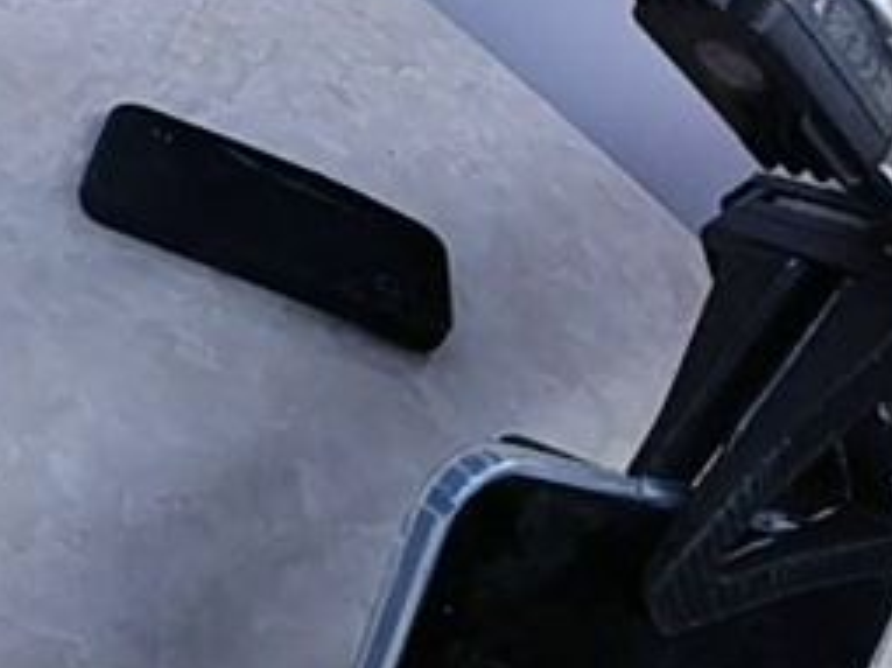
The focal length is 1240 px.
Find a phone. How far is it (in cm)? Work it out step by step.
Pixel: (173, 183)
Edge pixels: (96, 153), (450, 296)
Apparent span = √((450 − 96)² + (296 − 153)²) = 382 px
Actual span ≈ 15.1 cm
Distance from the camera = focal length × actual span / apparent span = 1240 × 15.1 / 382 = 49.0 cm
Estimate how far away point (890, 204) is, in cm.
24.5
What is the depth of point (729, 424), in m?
0.25
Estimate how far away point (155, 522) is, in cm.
35.0
